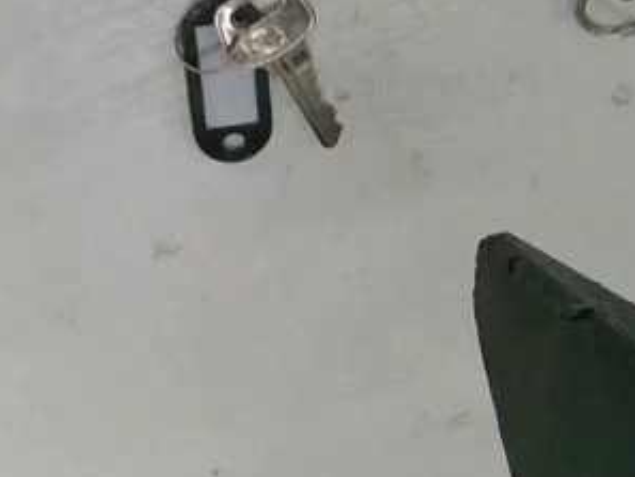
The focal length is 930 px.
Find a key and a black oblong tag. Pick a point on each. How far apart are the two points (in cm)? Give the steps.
Key: at (264, 35), depth ~ 24.3 cm
Black oblong tag: at (225, 88), depth ~ 25.2 cm
Difference across the image ~ 1.7 cm
Depth difference = 25.2 - 24.3 = 0.9 cm
Total distance = sqrt(difference across the image**2 + depth difference**2) = sqrt(1.7**2 + 0.9**2) = 1.9 cm
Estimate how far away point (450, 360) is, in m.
0.301
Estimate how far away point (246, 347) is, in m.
0.299
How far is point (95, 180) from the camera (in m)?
0.267
